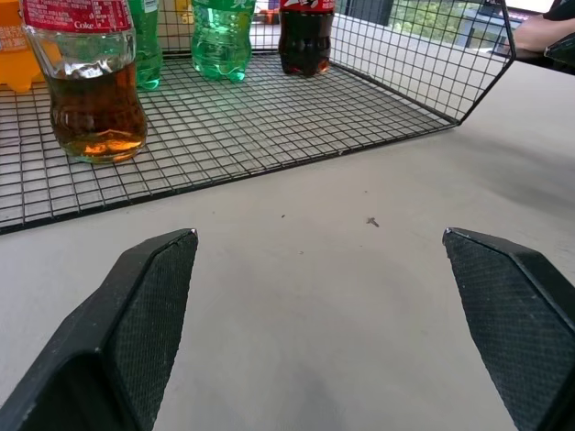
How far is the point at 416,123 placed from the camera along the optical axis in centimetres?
36.6

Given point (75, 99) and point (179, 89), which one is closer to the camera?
point (75, 99)

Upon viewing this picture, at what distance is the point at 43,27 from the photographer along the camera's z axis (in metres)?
0.199

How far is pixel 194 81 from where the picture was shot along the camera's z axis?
39.1cm

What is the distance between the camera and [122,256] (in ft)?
0.256

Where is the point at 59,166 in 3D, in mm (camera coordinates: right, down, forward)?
(-148, -32, 233)

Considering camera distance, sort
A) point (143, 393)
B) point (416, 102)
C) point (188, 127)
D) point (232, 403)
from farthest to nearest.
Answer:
point (416, 102)
point (188, 127)
point (232, 403)
point (143, 393)

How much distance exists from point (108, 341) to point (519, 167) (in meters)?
0.350

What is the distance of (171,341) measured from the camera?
0.084m

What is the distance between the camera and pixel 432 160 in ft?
0.999

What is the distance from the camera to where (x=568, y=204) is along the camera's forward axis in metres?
0.269

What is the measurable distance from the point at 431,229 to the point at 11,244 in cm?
22.9

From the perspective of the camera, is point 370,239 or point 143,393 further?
point 370,239

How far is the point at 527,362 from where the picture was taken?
0.228ft

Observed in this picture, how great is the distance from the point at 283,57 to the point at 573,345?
1.400 feet

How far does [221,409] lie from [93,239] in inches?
4.28

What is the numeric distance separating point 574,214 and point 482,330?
23.9 centimetres

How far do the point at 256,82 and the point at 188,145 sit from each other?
169 mm

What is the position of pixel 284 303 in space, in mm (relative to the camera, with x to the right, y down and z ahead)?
(-1, 40, 165)

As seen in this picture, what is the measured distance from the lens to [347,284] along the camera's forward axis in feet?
0.587

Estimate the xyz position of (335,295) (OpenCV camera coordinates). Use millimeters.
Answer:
(23, 38, 173)

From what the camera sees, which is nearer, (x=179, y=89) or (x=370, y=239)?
(x=370, y=239)

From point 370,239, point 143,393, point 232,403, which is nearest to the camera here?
point 143,393
